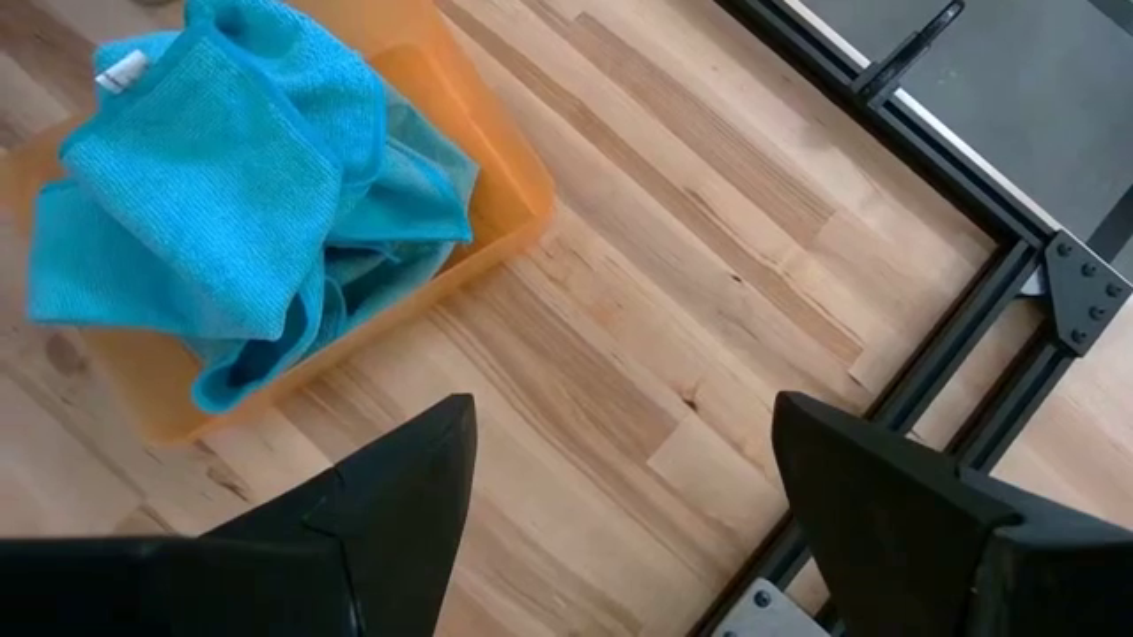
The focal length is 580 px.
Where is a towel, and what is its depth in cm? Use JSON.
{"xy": [254, 213], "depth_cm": 26.7}
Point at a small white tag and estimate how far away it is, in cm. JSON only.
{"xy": [119, 76], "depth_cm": 23.7}
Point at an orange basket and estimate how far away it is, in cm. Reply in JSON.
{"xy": [392, 29], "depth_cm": 39.9}
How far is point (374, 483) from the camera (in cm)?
6.9
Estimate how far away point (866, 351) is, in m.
0.39
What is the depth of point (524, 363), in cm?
37.3
